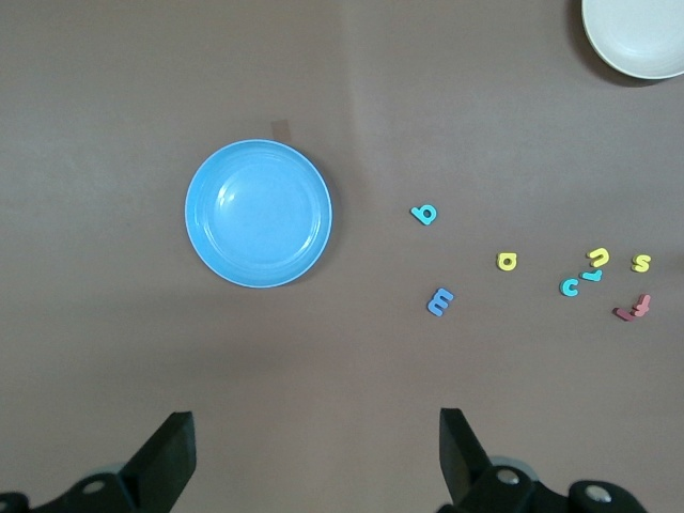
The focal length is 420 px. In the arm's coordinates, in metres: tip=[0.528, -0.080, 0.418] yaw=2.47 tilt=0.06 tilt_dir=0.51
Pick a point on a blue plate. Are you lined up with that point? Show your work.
Blue plate: pixel (258, 202)
Going straight down, the gripper lands at: (344, 263)
Error right in the picture: about -0.117 m
Error up in the picture: about 0.087 m
Picture right, in the arm's axes = (cos(yaw), sin(yaw)) = (cos(2.47), sin(2.47)) = (-0.783, 0.622)
Picture up, in the arm's axes = (-sin(yaw), cos(yaw)) = (-0.622, -0.783)
Move = error right * picture right + error up * picture up = -0.117 * (-0.783, 0.622) + 0.087 * (-0.622, -0.783) = (0.037, -0.141) m
New position = tip + move = (0.528, -0.080) + (0.037, -0.141) = (0.565, -0.221) m
Distance to move = sqrt(0.037^2 + (-0.141)^2) = 0.146 m
Lined up (within 0.02 m)? 0.146 >= 0.02, so no
